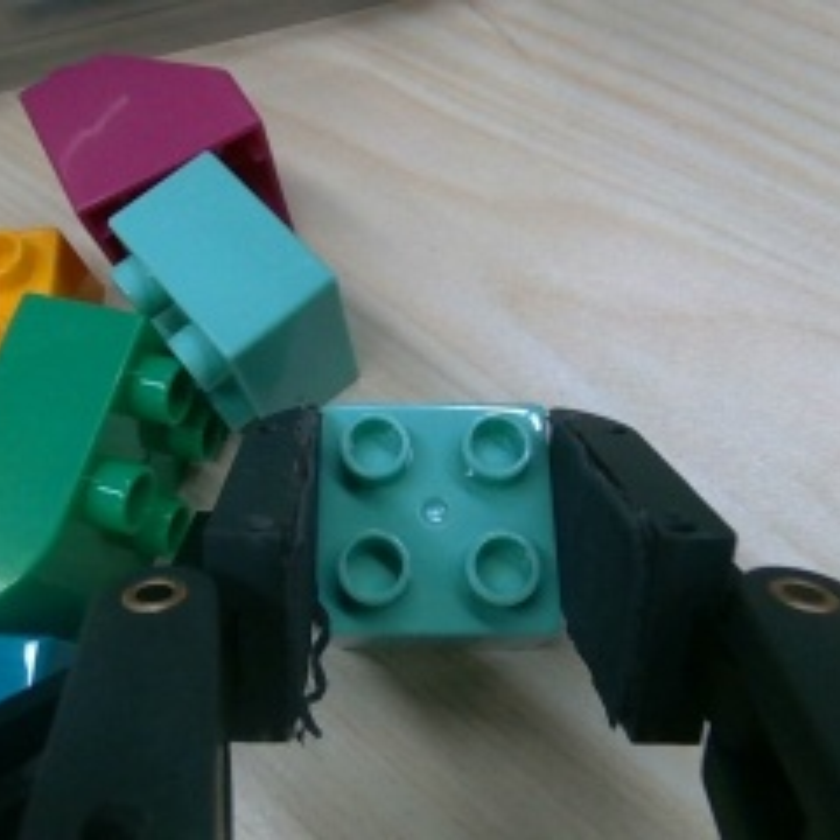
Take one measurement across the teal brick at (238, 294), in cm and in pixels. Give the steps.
True span ≈ 2.3 cm
Edges: (172, 347), (301, 245)
Span in the image = √((301 − 172)² + (347 − 245)²) = 164 px
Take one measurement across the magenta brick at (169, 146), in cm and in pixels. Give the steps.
True span ≈ 3.2 cm
Edges: (58, 178), (260, 120)
Span in the image = √((260 − 58)² + (178 − 120)²) = 210 px
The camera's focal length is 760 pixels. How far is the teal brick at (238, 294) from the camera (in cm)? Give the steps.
Depth = focal length × true span ÷ span in the image = 760 × 2.3 ÷ 164 = 10.7 cm
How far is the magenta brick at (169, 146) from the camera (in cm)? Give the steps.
Depth = focal length × true span ÷ span in the image = 760 × 3.2 ÷ 210 = 11.6 cm
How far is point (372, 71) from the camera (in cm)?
15.9
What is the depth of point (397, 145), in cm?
15.1
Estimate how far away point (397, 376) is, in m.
0.132
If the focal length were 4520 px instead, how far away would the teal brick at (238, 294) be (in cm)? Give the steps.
Depth = focal length × true span ÷ span in the image = 4520 × 2.3 ÷ 164 = 63.4 cm
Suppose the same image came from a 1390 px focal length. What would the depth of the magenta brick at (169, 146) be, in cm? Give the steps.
Depth = focal length × true span ÷ span in the image = 1390 × 3.2 ÷ 210 = 21.2 cm
